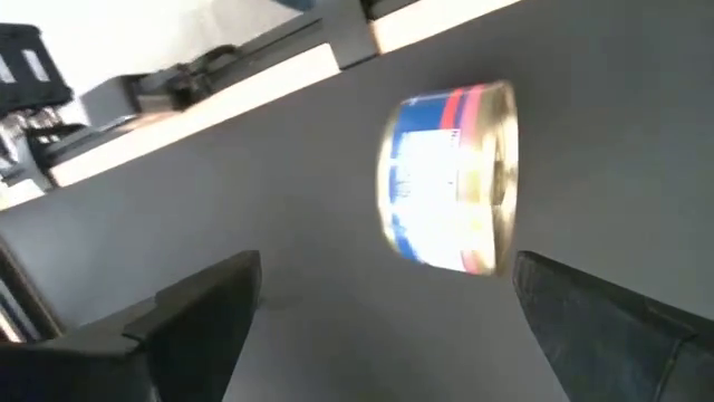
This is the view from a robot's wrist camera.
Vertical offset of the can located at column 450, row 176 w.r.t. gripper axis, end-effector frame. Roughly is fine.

up by 2 centimetres

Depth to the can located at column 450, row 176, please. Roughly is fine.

approximately 14 centimetres

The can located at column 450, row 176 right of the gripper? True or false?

true

